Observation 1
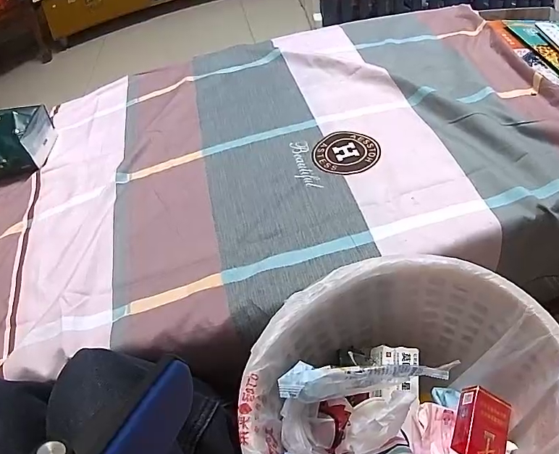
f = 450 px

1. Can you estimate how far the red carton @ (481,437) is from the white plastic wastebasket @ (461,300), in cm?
About 13.7 cm, straight-line.
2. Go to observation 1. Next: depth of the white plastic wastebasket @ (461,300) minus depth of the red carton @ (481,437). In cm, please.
by 6.5 cm
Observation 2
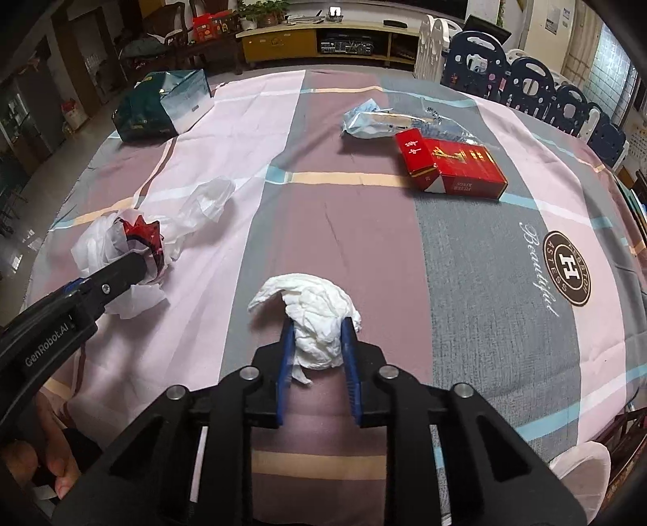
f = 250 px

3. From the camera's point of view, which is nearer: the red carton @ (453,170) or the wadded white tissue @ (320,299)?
The wadded white tissue is closer.
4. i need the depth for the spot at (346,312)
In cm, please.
Roughly 12.0 cm.
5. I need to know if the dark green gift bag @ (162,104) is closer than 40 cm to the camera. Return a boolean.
true
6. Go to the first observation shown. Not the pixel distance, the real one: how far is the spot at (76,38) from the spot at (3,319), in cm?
About 242.9 cm, straight-line.
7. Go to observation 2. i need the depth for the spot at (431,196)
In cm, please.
The depth is 18.9 cm.
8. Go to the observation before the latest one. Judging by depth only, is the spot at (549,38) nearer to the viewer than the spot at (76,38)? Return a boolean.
true
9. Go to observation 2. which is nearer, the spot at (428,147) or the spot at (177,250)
The spot at (177,250), it seems.
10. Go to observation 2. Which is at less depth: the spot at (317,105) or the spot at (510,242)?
The spot at (510,242) is nearer the lens.
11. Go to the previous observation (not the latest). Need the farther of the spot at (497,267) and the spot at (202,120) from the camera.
That would be the spot at (202,120).
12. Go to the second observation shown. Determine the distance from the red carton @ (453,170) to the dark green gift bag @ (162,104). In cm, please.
I get 32.8 cm.
